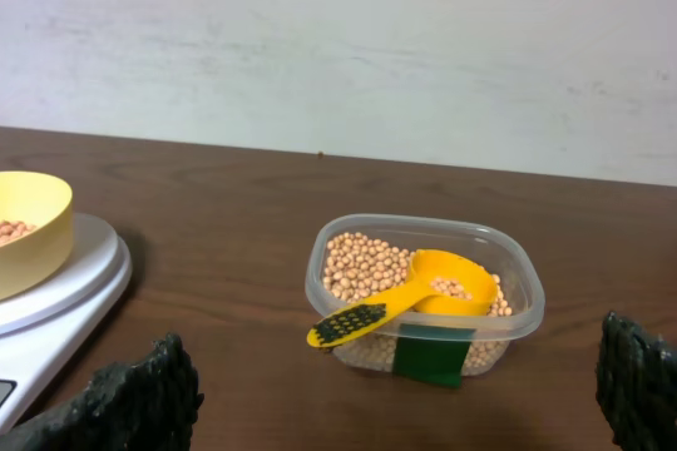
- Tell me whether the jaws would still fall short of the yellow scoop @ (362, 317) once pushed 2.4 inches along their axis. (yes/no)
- Yes.
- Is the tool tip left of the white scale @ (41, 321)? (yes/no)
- No.
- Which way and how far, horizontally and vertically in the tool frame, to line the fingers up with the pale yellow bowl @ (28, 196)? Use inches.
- 10.8 inches to the left, 1.5 inches down.
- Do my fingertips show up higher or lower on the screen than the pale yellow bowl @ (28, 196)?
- Lower.
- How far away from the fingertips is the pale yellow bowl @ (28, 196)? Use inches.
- 13.9 inches.
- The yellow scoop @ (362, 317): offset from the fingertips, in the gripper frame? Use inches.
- 0.4 inches to the left, 2.7 inches down, 4.4 inches forward.
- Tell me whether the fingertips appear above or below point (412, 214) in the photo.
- Below.
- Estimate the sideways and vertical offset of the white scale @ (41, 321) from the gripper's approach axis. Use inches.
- 9.0 inches to the left, 3.9 inches down.
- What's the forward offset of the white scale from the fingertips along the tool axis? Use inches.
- 5.6 inches.
